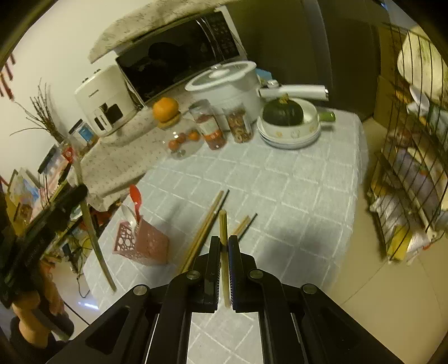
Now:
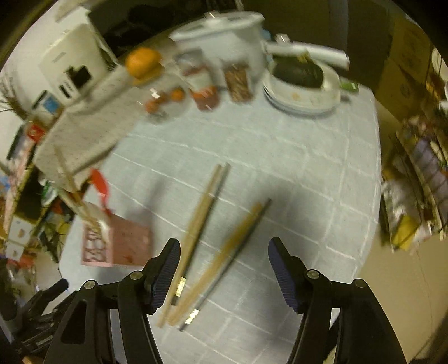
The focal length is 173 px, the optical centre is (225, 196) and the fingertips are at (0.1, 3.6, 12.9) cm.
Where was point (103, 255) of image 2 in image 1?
[130, 252]
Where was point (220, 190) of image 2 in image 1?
[221, 208]
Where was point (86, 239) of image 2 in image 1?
[119, 237]
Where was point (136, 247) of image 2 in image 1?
[157, 249]
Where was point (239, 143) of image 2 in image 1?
[237, 174]
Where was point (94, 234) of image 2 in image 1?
[126, 235]
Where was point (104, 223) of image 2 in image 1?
[135, 227]
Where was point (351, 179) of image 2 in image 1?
[325, 195]
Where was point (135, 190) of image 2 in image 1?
[158, 209]
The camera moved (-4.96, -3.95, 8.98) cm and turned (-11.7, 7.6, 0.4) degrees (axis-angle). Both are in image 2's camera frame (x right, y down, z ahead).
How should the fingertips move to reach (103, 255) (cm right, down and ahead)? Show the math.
Same point in image 1: (130, 252)
Lens distortion: too large to triangulate
Depth by eye ≈ 21.7 cm
Right of the camera ≈ -19.8 cm
Down from the camera ≈ 9.5 cm
Offset = (right, down, depth) − fingertips = (-19.8, 9.5, 21.7) − (0.1, 3.6, 12.9) = (-19.9, 5.9, 8.8) cm
Would the fingertips close on that exact spot? no
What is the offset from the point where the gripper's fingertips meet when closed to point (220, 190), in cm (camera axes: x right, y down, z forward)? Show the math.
Same point in image 1: (221, 208)
Lens distortion: small
Without the rotation = (221, 208) rotated by (11.7, -7.6, -0.4) degrees = (198, 172)
Shift in x = 198 − 220 = -22 px
Pixels from centre = 198 − 225 = -27 px
Depth = (focal length × move right − pixels from centre × move ahead) / shift = (173 × (-4.96) − (-27) × 8.98) / (-22) = (-858.08 − (-242.46)) / (-22) = -615.62 / (-22) = 28.0 cm
Right of the camera = (x − centre x) × depth / focal length = (220 − 225) × 28.0 / 173 = -0.8 cm
Down from the camera = (y − centre y) × depth / focal length = (190 − 196) × 28.0 / 173 = -1.0 cm
Offset = (right, down, depth) − fingertips = (-0.8, -1.0, 28.0) − (0.1, 3.6, 12.9) = (-0.9, -4.6, 15.1) cm
Would the fingertips close on that exact spot? no
